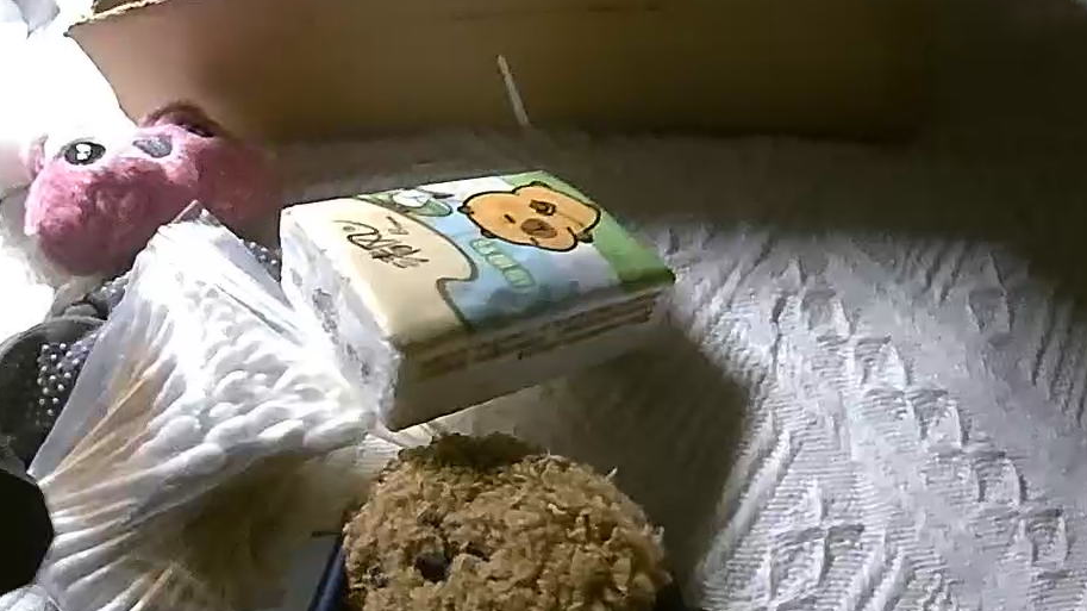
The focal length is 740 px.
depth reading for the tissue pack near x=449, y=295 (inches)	4.6
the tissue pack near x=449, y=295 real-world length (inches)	2.7
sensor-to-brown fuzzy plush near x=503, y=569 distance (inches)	3.9
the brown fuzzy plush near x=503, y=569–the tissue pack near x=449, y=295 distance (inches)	1.8
